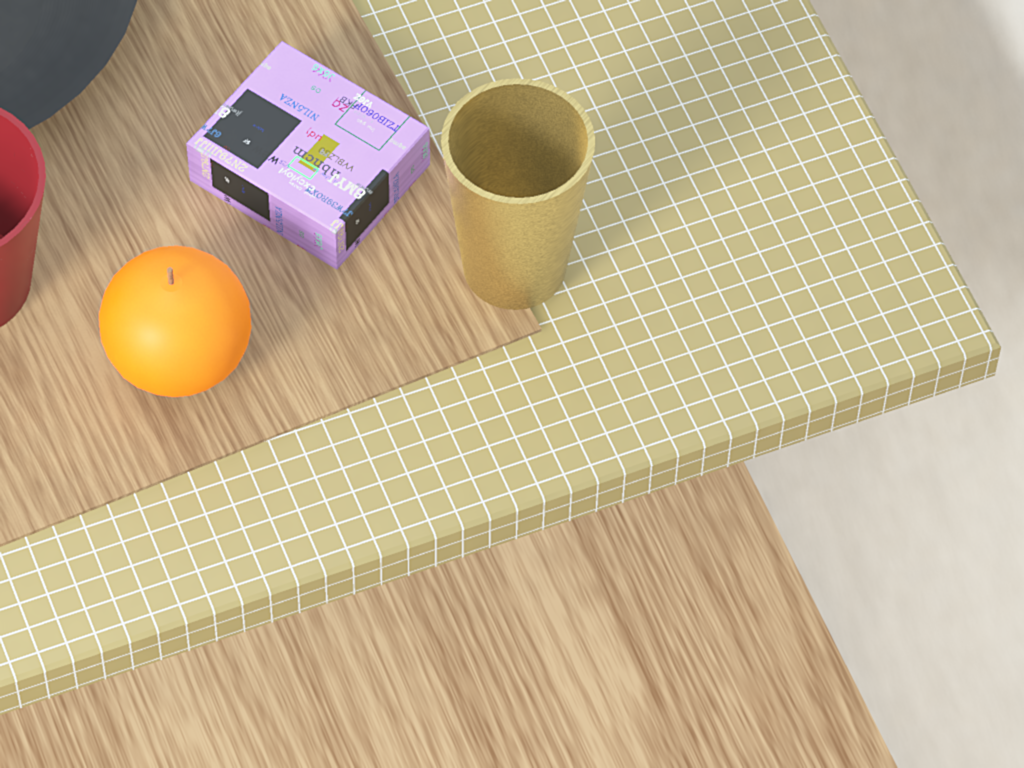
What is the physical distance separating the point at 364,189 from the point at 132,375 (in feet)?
0.457

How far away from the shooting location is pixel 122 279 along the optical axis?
1690mm

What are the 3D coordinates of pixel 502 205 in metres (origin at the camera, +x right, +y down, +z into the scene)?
(-0.004, -0.076, 1.665)

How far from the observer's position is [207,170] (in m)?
1.765

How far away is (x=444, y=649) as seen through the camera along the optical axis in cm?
254.3

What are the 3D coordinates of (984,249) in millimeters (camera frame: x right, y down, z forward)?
(246, -70, 2042)

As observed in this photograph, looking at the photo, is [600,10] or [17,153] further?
[600,10]

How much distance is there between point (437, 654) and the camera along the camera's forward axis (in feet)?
8.338

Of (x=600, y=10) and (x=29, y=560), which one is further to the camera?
(x=600, y=10)

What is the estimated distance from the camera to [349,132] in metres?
1.762

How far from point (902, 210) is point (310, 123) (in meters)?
0.272

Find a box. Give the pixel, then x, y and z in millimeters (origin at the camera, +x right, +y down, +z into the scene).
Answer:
[309,154], at (-91, -103, 1755)

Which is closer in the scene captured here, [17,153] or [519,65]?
[17,153]

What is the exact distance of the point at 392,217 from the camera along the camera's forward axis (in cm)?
177.5

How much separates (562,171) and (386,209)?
0.093 metres

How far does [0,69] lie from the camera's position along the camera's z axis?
1.811 meters

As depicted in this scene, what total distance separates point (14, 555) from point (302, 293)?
0.180 m

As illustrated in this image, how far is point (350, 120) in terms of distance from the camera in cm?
176.6
